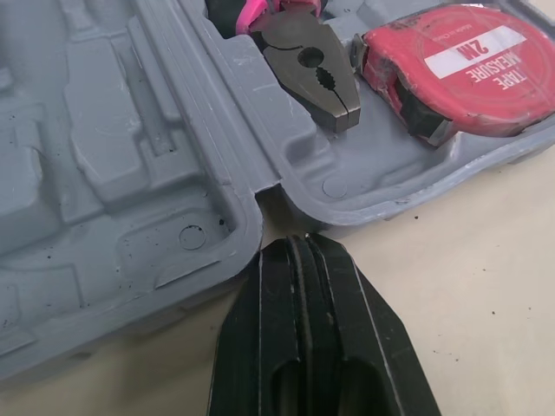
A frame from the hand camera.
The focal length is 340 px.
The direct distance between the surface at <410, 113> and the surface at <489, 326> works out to three inches.
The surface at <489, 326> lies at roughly four inches from the camera.
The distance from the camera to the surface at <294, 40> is five inches.
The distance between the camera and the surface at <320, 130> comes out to four inches.
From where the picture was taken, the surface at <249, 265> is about three inches away.
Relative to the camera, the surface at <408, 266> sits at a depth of four inches.
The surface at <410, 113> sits four inches from the camera.
